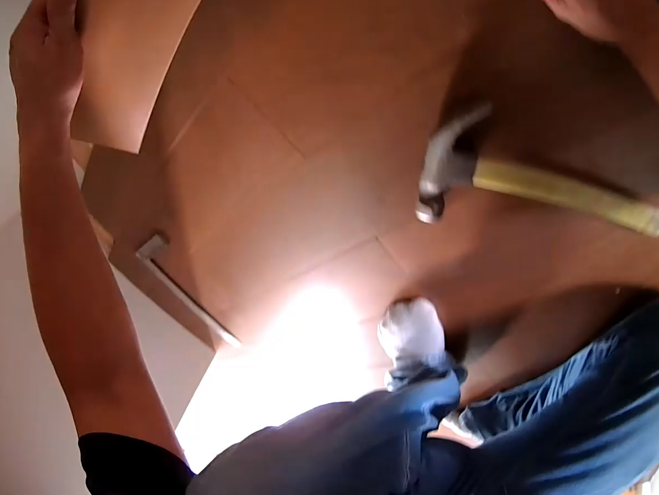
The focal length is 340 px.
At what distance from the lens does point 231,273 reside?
548mm

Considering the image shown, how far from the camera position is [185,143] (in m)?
0.382

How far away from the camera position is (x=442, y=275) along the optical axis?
0.414 metres

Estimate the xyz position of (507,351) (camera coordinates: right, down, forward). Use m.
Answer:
(0.293, 0.167, 0.488)

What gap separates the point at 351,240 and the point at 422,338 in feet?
0.552

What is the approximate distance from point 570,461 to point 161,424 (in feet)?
1.388

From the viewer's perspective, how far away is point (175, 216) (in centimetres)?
49.0

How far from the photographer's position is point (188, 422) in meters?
0.645

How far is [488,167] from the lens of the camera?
0.923 feet

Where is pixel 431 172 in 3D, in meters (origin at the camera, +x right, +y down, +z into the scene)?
(0.091, -0.068, 0.293)

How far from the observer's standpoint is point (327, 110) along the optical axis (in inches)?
12.27

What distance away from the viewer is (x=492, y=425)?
0.550 m

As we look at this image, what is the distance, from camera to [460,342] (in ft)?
1.741

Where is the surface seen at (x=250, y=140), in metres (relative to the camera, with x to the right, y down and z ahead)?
(-0.087, -0.119, 0.361)

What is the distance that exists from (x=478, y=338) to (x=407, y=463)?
0.313m

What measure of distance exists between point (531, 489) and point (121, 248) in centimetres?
79.4
